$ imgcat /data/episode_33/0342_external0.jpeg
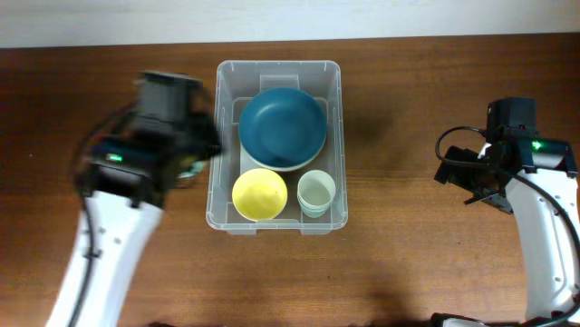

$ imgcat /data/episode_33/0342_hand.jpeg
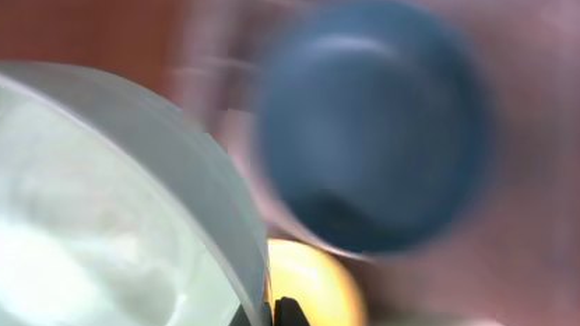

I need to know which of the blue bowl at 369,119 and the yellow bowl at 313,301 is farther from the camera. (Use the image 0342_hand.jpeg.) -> The blue bowl sits farther back.
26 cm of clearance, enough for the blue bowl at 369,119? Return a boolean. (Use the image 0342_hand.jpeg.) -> true
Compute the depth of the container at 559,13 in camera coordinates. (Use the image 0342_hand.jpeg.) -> Roughly 50.4 cm from the viewpoint.
